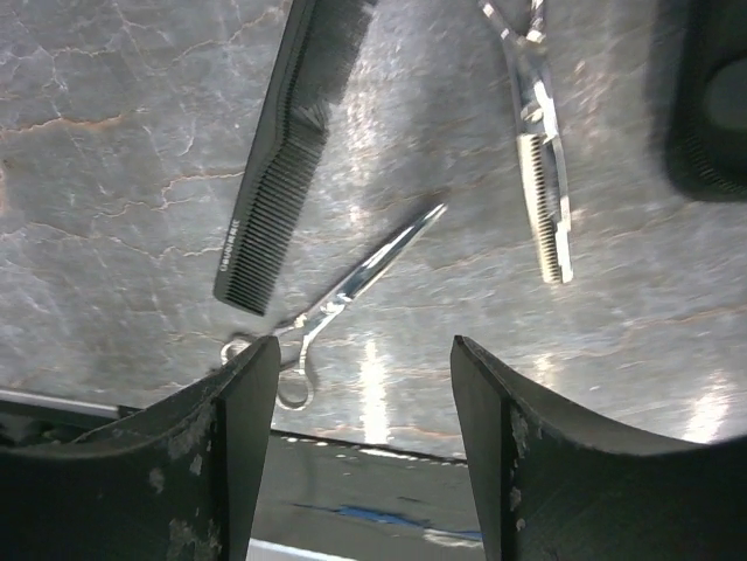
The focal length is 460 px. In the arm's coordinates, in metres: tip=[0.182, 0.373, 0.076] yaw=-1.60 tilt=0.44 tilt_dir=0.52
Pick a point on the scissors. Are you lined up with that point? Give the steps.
Scissors: pixel (538, 133)
Going straight down, the gripper lands at: (400, 262)
Error right in the image ≈ 0.049 m
Error up in the image ≈ 0.058 m
Image right, in the arm's axes = (cos(yaw), sin(yaw)) = (cos(-1.60), sin(-1.60)) = (-0.029, -1.000)
Image up, in the arm's axes = (-sin(yaw), cos(yaw)) = (1.000, -0.029)
Move = error right × image right + error up × image up = 0.049 × (-0.029, -1.000) + 0.058 × (1.000, -0.029) = (0.057, -0.051) m
Goal = tip + move = (0.182, 0.373) + (0.057, -0.051) = (0.239, 0.322) m
Distance to move = √(0.057² + (-0.051)²) = 0.076 m
Lined up (within 0.02 m)? 0.076 ≥ 0.02, so no
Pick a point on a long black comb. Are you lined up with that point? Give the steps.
Long black comb: pixel (325, 29)
Going straight down, the gripper lands at: (400, 262)
Error right in the image ≈ -0.029 m
Error up in the image ≈ 0.092 m
Image right, in the arm's axes = (cos(yaw), sin(yaw)) = (cos(-1.60), sin(-1.60)) = (-0.029, -1.000)
Image up, in the arm's axes = (-sin(yaw), cos(yaw)) = (1.000, -0.029)
Move = error right × image right + error up × image up = -0.029 × (-0.029, -1.000) + 0.092 × (1.000, -0.029) = (0.093, 0.026) m
Goal = tip + move = (0.182, 0.373) + (0.093, 0.026) = (0.275, 0.399) m
Distance to move = √(0.093² + 0.026²) = 0.097 m
Lined up (within 0.02 m)? 0.097 ≥ 0.02, so no
